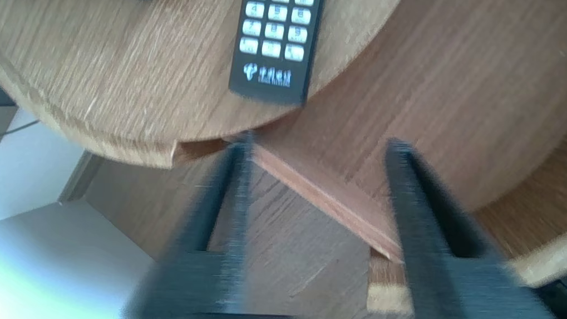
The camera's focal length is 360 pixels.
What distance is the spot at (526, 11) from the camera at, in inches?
11.1 inches
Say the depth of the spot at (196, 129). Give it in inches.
10.7 inches
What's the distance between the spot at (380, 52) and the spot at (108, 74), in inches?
8.9 inches
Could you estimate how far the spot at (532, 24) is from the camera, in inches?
11.1 inches
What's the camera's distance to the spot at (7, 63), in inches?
11.7 inches
